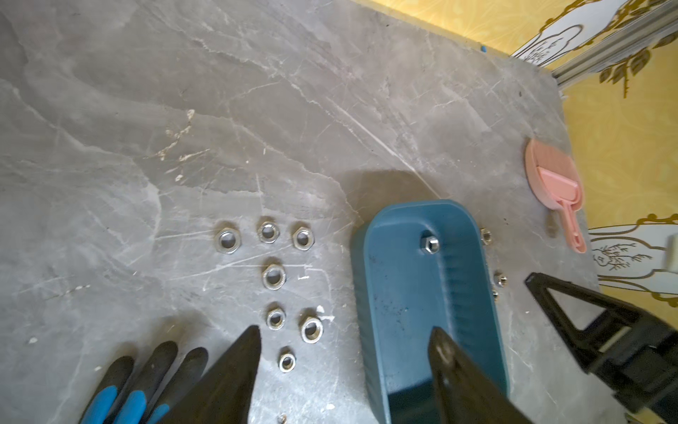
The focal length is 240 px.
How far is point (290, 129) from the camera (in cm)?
29.8
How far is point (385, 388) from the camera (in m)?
0.216
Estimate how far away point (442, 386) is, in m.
0.080
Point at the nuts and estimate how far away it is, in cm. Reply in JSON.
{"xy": [272, 276], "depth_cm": 26.0}
